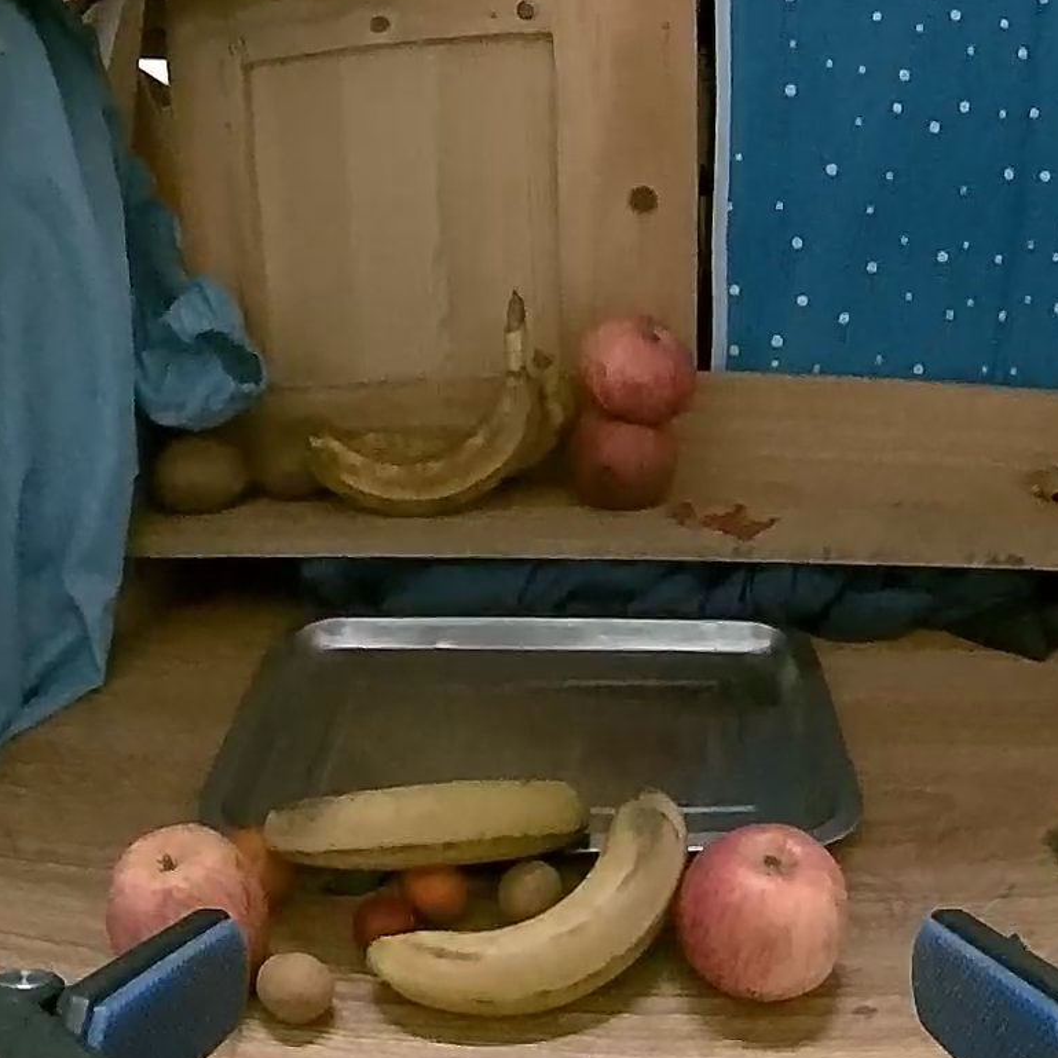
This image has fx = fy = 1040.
Quick one: the red apple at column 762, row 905 wider than 5.4 inches? Return a boolean.
=> False
Does the red apple need moving right or left to be centred horizontally in the frame?
=> Left
Hey, can you tell me whether the metal tray at column 709, row 713 is closer to the camera or farther from it than the red apple?
=> Farther
As seen in the frame, should the metal tray at column 709, row 713 be carried up or down to reach the red apple?
=> Down
Should the metal tray at column 709, row 713 be slid right or left to be centred horizontally, assuming the camera doesn't move?
=> Left
